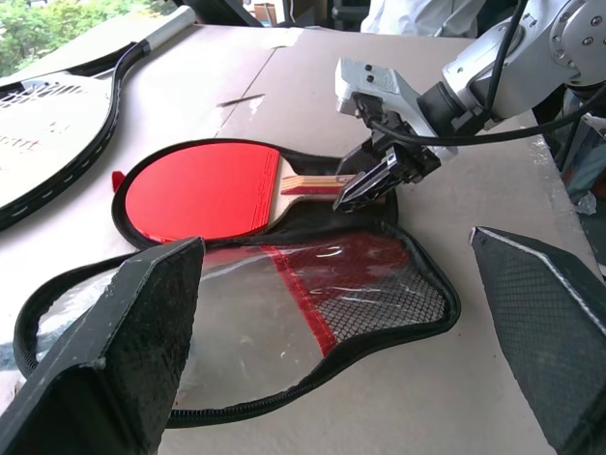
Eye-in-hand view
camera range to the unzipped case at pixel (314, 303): 0.25 meters
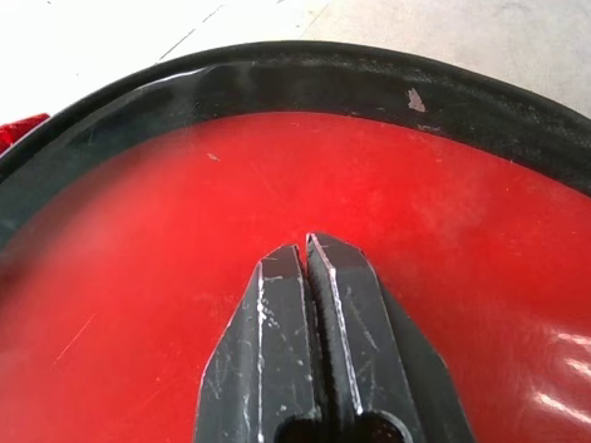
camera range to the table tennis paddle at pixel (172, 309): 0.11 meters
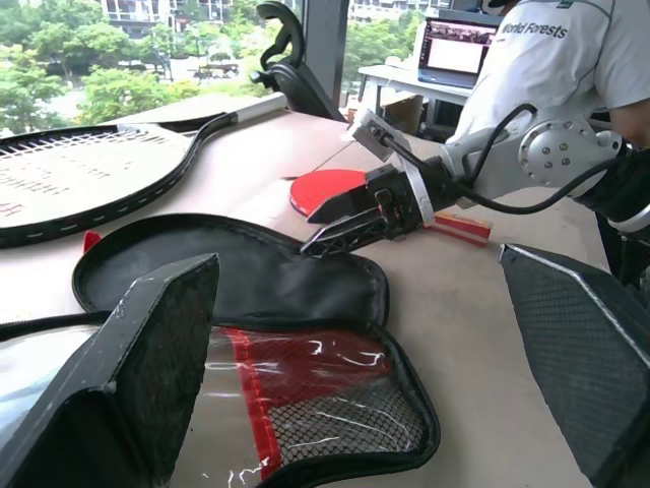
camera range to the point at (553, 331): 0.08 meters
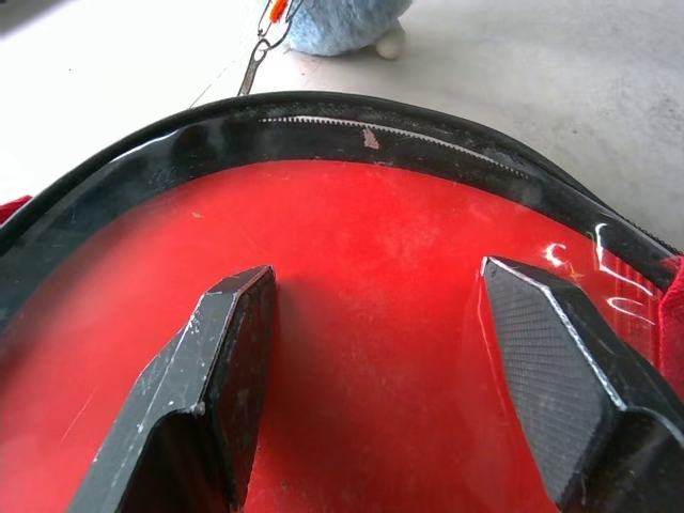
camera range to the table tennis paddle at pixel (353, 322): 0.11 meters
